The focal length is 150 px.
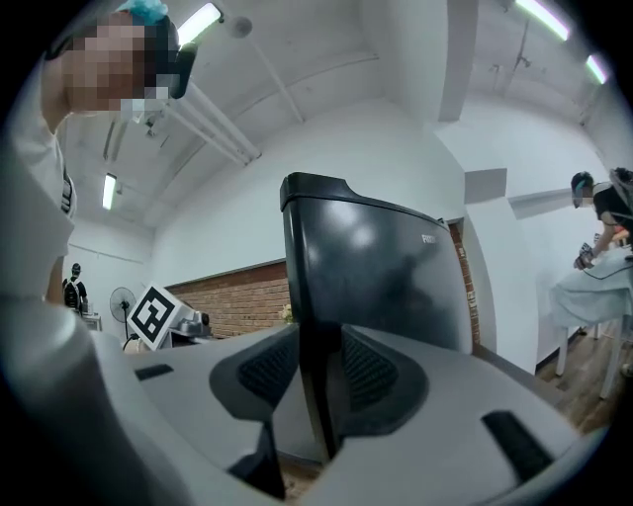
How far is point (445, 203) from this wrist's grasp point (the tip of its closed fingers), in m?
1.211

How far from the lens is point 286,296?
1.238 meters

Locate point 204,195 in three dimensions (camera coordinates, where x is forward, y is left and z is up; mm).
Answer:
(2005, 1879, 917)

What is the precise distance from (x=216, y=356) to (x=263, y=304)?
1414 millimetres

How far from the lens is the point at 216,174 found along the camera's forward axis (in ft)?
6.637

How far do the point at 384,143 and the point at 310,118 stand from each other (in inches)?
43.69

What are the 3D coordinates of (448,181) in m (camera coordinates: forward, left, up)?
(0.820, -0.930, 0.505)

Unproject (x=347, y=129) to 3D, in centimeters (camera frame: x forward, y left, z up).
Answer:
(127.3, -28.9, 124.5)

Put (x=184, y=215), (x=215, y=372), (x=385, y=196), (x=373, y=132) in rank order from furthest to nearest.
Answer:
(x=184, y=215) > (x=373, y=132) > (x=385, y=196) > (x=215, y=372)

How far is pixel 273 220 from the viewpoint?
1.308m

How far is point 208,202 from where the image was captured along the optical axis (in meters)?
1.882

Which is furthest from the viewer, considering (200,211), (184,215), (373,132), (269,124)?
(184,215)

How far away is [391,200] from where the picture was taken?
0.982m

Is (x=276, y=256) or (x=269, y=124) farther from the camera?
(x=269, y=124)

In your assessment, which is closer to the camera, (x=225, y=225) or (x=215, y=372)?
(x=215, y=372)

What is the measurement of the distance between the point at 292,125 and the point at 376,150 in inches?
49.69

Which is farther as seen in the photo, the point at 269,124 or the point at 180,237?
the point at 180,237

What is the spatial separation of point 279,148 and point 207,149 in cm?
118.5

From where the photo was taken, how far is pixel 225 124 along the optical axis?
1148 mm

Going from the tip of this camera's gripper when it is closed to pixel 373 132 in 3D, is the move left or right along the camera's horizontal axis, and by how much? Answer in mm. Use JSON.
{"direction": "right", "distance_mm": 521}

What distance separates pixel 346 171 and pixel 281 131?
1.278 meters

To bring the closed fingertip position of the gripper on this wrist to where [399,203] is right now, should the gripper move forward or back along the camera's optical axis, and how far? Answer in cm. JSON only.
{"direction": "forward", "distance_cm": 85.0}

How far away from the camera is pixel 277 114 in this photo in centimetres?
142.8

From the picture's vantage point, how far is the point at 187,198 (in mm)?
2312

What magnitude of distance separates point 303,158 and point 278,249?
0.955 metres

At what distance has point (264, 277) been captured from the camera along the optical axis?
1362 mm

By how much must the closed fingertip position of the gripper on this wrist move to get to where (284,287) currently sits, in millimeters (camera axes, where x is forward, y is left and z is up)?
(1158, 298, -260)
